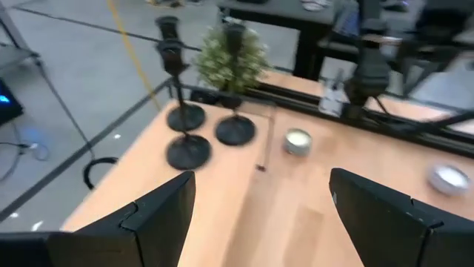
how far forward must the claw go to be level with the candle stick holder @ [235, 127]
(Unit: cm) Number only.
26.9
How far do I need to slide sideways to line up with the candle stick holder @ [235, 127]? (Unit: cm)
1.6 left
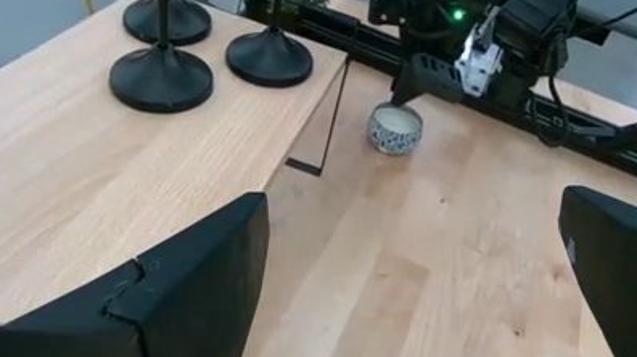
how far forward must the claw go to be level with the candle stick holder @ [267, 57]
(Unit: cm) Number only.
29.0
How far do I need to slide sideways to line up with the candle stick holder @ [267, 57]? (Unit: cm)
8.3 left
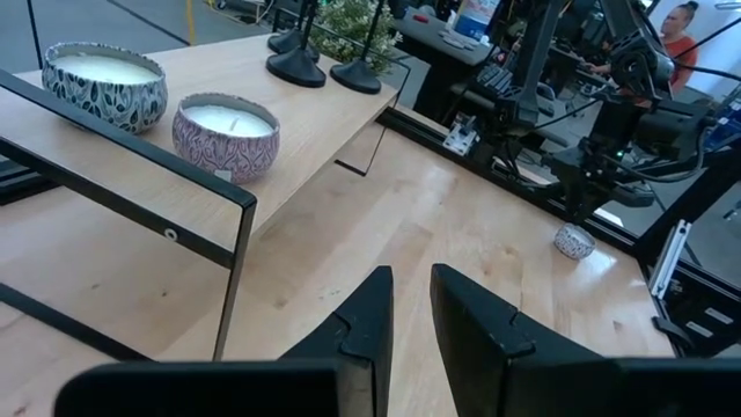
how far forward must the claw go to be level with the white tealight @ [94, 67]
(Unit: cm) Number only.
13.9
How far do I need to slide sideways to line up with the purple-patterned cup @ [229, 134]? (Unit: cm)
8.9 left
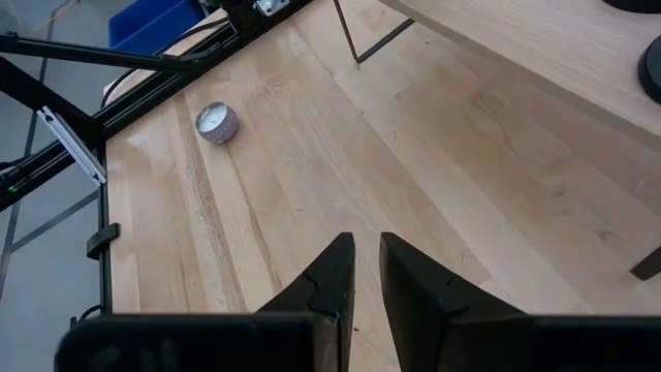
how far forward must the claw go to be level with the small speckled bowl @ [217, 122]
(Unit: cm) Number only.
39.6
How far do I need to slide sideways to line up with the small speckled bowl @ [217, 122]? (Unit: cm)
18.0 left
